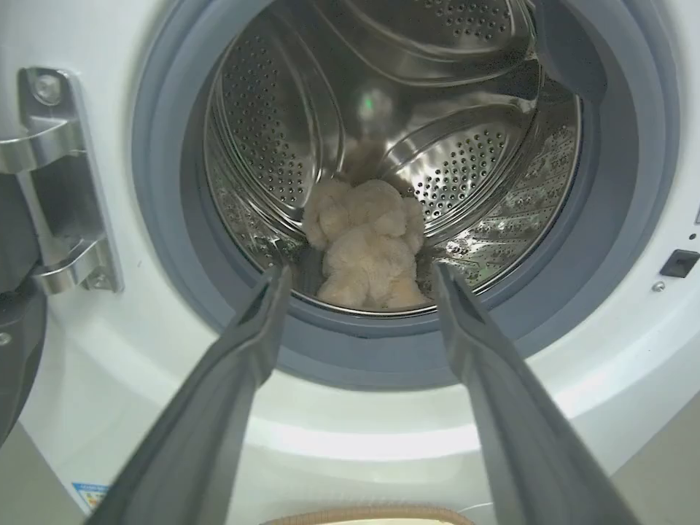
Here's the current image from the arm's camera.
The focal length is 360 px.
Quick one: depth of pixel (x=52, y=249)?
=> 21.8 cm
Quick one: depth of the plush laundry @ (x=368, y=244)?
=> 49.8 cm
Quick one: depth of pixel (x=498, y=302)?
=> 32.9 cm
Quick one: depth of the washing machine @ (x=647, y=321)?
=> 27.3 cm
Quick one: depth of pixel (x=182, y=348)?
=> 29.2 cm
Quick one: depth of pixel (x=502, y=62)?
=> 51.6 cm
